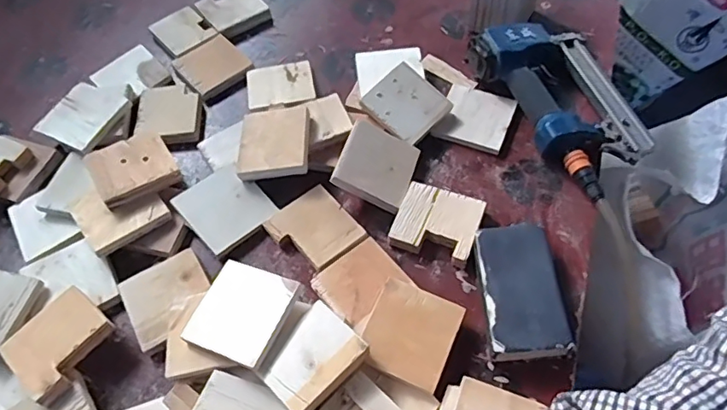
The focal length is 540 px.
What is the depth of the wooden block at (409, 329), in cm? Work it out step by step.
Edges: (355, 325), (445, 364)
Physical span ≈ 9.7 cm
Span in the image = √((445 - 355)² + (364 - 325)²) = 98 px
Distance = focal length × physical span / span in the image = 540 × 9.7 / 98 = 53.4 cm
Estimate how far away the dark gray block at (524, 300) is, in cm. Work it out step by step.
Edges: (512, 224), (535, 359)
Physical span ≈ 14.1 cm
Span in the image = √((535 - 512)² + (359 - 224)²) = 137 px
Distance = focal length × physical span / span in the image = 540 × 14.1 / 137 = 55.6 cm
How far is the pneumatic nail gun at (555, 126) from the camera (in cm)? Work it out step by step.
Edges: (478, 32), (604, 195)
Physical span ≈ 26.1 cm
Span in the image = √((604 - 478)² + (195 - 32)²) = 206 px
Distance = focal length × physical span / span in the image = 540 × 26.1 / 206 = 68.4 cm
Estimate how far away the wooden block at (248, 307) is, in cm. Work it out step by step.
Edges: (264, 270), (217, 354)
Physical span ≈ 9.4 cm
Span in the image = √((264 - 217)² + (354 - 270)²) = 96 px
Distance = focal length × physical span / span in the image = 540 × 9.4 / 96 = 52.9 cm
